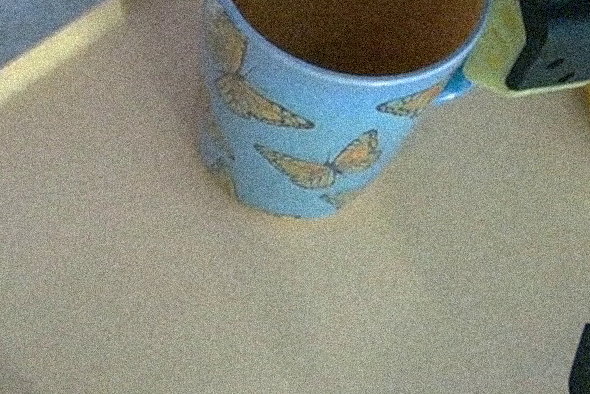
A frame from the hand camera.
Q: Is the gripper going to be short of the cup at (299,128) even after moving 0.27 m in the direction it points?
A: no
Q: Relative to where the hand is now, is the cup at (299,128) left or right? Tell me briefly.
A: right
